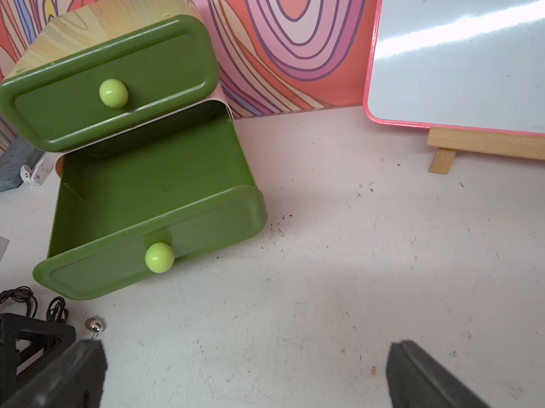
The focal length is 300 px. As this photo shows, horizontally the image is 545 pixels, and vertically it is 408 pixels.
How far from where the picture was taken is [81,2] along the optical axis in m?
0.479

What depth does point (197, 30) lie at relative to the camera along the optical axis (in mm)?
265

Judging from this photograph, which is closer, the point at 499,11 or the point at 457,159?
the point at 499,11

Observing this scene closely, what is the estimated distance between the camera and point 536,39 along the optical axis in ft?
0.972

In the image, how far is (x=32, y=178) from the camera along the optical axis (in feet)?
1.775

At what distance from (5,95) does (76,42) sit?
7.9cm

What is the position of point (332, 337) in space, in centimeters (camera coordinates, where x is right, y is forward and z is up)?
(5.4, 28.1, -11.3)

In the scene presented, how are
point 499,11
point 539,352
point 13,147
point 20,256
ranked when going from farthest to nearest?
point 13,147
point 20,256
point 499,11
point 539,352

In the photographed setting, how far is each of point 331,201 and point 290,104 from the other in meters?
0.246

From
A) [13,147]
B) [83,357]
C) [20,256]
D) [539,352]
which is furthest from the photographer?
[13,147]

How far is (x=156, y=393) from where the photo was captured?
10.84 inches

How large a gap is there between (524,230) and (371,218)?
0.141 metres

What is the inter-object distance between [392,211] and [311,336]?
0.540 feet

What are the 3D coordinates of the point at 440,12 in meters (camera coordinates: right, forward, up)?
(0.180, 0.325, 0.194)

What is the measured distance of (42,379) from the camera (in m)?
0.073

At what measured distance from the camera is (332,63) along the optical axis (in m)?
0.496

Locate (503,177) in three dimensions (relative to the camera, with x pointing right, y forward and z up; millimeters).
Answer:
(261, 356, 29)

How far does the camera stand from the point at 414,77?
35.1cm

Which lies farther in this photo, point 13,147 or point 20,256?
point 13,147

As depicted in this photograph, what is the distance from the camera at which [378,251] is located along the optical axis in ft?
1.071

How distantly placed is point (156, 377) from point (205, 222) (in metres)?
0.153

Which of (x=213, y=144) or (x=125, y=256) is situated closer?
(x=125, y=256)

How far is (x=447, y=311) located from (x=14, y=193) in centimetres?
73.2
